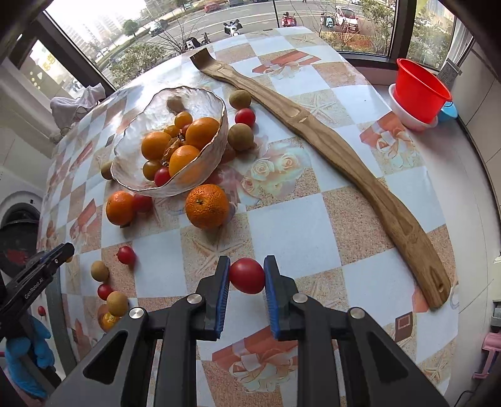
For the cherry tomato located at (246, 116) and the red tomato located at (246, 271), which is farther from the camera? cherry tomato
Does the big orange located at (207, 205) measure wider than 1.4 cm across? yes
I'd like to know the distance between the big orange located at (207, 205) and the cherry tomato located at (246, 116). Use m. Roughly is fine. 0.10
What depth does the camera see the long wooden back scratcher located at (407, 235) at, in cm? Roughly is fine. 11
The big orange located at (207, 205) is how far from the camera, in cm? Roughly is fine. 14
